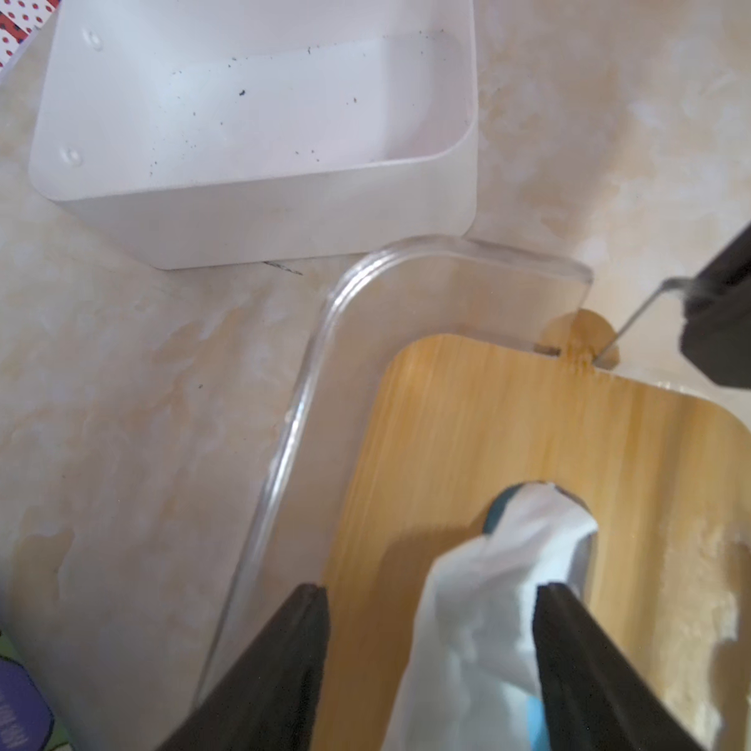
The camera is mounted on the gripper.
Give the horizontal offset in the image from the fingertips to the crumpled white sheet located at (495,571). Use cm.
1.7 cm right
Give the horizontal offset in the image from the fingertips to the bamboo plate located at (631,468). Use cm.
5.5 cm right
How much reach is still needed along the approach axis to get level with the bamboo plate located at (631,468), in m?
Approximately 0.028 m
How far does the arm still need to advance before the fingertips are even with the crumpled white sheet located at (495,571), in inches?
Approximately 0.4 in
